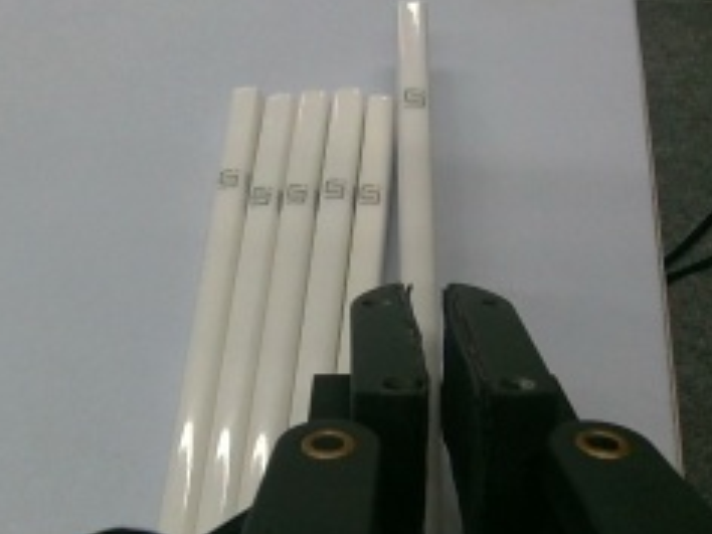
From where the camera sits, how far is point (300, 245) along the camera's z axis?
13.7 centimetres

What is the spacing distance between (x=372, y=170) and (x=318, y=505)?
9.5 centimetres

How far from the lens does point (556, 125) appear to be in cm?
15.6

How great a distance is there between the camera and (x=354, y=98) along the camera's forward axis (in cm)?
15.8

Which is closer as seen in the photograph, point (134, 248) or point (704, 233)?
point (134, 248)

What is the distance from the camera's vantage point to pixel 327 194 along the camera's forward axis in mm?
143

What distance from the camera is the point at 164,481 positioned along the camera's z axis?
12.0cm

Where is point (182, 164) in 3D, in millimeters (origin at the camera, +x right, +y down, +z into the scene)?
(-42, -25, 161)

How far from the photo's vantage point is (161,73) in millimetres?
180

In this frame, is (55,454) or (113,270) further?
(113,270)

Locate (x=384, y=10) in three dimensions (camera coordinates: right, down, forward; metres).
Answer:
(0.008, -0.070, 0.184)

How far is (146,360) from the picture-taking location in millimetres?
134

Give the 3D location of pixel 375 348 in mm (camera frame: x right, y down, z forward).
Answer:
(3, 11, 85)

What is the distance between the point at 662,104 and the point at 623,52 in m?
1.01

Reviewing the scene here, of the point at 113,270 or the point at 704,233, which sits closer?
the point at 113,270

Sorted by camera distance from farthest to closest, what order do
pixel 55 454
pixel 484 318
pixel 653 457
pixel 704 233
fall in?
pixel 704 233 > pixel 55 454 > pixel 484 318 > pixel 653 457

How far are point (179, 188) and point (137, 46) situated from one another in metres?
0.06

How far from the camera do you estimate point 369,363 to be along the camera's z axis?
0.08 m

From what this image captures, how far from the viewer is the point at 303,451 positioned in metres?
0.07

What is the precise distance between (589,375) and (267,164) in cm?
8.2

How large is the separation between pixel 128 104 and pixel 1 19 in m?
0.06

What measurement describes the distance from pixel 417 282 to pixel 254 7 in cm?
11.4

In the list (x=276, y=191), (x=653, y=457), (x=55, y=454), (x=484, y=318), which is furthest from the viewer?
(x=276, y=191)
